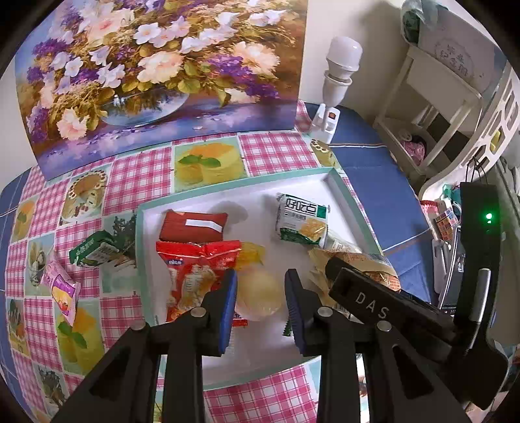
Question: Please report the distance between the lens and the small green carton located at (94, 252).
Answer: It's about 0.183 metres away.

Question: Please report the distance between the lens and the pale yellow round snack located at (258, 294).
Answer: It's about 0.113 metres away.

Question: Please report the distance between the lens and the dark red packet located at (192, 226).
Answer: It's about 0.224 metres away.

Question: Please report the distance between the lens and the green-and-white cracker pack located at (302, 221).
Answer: It's about 0.241 metres away.

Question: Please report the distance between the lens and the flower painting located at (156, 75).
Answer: It's about 0.221 metres away.

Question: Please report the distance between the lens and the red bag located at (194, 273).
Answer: It's about 0.137 metres away.

